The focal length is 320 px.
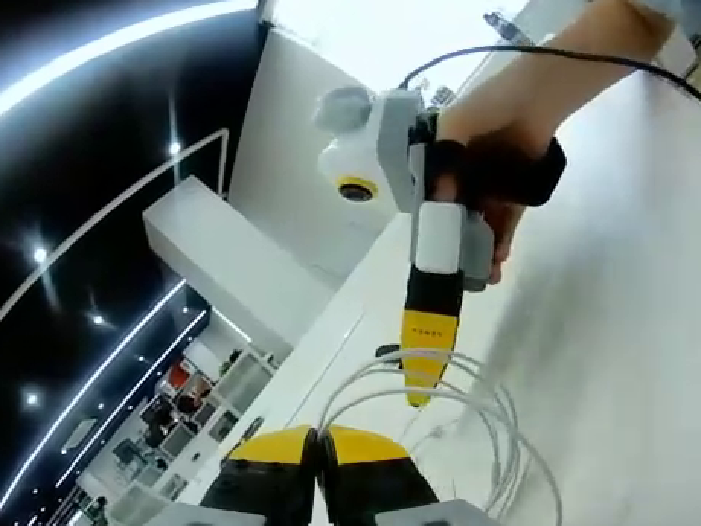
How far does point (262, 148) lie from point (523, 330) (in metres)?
3.51

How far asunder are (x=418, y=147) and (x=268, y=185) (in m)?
3.69

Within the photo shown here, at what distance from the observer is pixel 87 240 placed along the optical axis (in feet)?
7.53

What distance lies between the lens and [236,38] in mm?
2187

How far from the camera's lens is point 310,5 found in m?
1.95

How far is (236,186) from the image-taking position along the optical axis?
12.957 feet

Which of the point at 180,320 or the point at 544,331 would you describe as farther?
the point at 180,320

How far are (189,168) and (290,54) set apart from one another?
1.65 metres

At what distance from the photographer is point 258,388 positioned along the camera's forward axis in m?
2.00

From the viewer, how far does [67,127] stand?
1.42m

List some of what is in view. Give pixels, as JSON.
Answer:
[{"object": "white earphone cable", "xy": [492, 426]}, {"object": "black cable", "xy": [570, 55]}]

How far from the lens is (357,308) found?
65.1 centimetres

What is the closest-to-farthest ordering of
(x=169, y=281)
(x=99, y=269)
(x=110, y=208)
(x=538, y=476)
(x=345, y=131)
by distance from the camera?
(x=538, y=476), (x=345, y=131), (x=110, y=208), (x=99, y=269), (x=169, y=281)

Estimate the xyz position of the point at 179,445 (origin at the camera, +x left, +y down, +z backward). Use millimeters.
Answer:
(1749, 1922, -2624)

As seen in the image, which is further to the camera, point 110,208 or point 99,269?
point 99,269

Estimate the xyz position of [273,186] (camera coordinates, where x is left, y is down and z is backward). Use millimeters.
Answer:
(873, -887, -3579)

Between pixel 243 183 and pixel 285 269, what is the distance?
164.4 cm

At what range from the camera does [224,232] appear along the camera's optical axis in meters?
2.81
